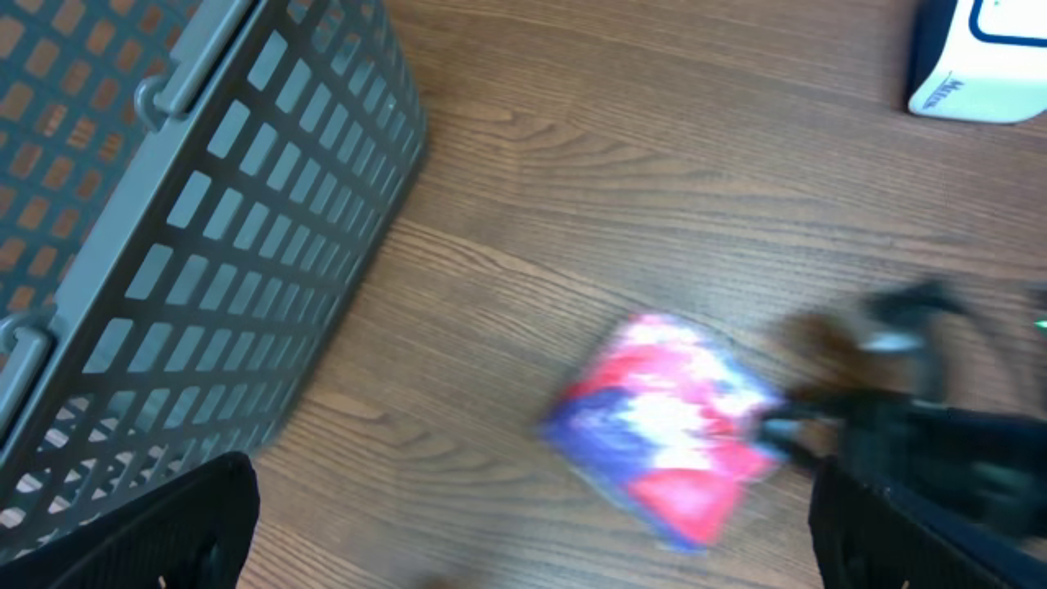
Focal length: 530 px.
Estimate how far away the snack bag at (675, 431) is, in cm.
35.9
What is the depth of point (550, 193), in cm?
45.6
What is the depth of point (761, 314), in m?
0.414
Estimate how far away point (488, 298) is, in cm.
45.0
